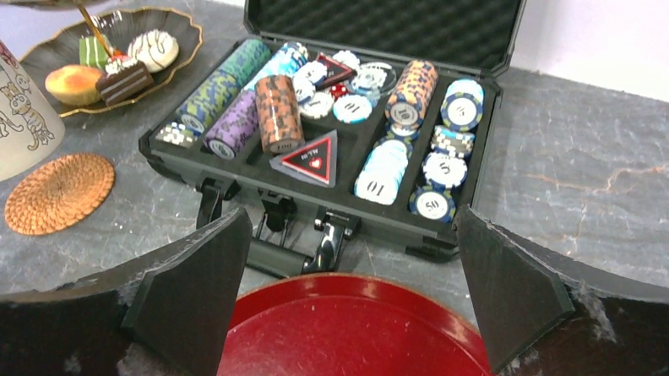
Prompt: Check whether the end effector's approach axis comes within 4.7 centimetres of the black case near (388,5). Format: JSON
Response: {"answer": false}

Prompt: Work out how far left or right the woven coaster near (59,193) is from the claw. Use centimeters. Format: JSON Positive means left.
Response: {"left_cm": 31.7}

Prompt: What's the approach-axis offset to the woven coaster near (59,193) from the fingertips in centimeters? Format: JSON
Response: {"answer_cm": 14.8}

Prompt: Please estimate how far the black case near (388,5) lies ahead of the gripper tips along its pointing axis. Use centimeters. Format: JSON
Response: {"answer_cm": 34.6}

